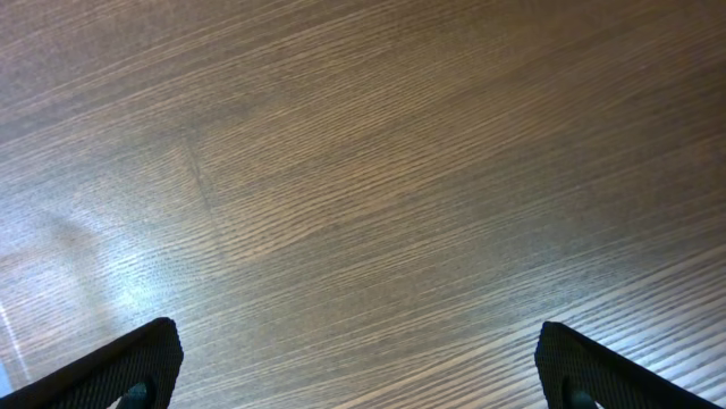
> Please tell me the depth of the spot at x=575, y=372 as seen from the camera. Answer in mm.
Somewhere near 79 mm.
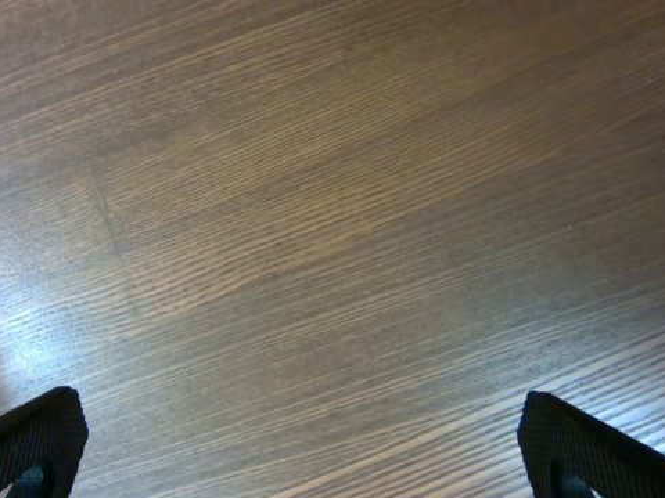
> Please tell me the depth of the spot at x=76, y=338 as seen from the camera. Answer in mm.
Somewhere near 255 mm.
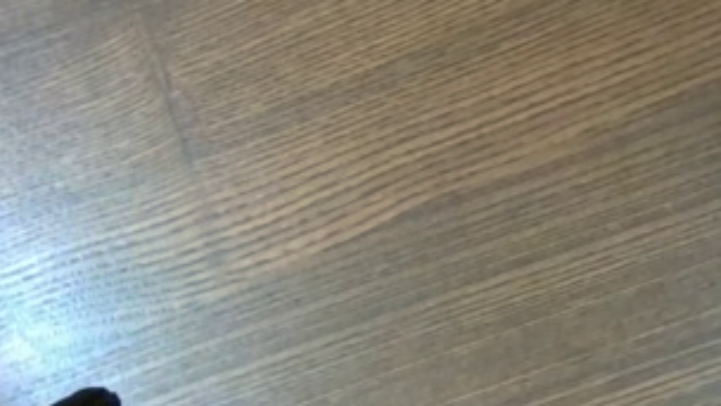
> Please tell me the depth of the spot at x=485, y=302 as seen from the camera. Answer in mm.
Somewhere near 262 mm.
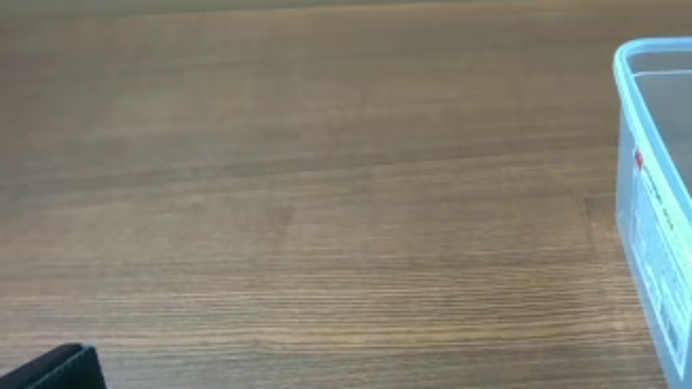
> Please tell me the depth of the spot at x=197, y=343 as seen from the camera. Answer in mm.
Somewhere near 326 mm.
